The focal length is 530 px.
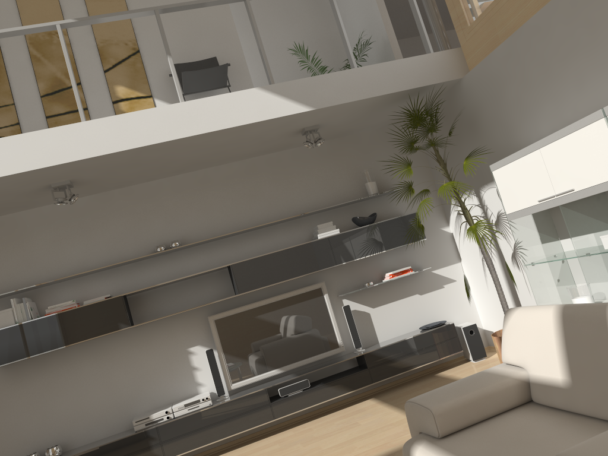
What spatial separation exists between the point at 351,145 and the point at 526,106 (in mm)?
2011

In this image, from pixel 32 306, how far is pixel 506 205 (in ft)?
13.7

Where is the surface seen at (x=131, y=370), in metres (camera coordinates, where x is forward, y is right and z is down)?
(4.95, -1.62, 1.34)

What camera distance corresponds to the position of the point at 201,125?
436cm

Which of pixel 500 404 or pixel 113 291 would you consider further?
pixel 113 291

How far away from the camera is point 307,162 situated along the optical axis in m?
5.68

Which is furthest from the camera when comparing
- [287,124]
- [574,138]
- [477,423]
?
[287,124]

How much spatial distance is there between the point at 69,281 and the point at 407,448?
12.2 ft

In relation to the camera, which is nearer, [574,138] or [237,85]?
[574,138]

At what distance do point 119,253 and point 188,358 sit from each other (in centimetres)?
122

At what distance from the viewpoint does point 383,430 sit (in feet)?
13.6

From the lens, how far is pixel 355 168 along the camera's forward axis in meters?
5.79

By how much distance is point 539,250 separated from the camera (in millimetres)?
4254

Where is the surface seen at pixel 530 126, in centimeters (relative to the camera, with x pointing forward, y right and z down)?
(430, 185, -83)

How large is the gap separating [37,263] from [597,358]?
4639 mm

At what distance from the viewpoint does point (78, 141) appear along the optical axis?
162 inches

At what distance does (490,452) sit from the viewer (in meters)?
2.09

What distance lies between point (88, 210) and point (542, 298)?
13.6 ft

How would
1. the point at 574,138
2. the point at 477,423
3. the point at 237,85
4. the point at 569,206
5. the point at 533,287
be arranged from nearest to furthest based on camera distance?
the point at 477,423
the point at 574,138
the point at 569,206
the point at 533,287
the point at 237,85

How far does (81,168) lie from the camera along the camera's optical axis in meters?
4.32

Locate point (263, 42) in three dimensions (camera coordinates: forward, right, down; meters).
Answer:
(7.00, -0.54, -2.47)

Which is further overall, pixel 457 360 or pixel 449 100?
pixel 457 360

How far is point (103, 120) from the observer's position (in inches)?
165
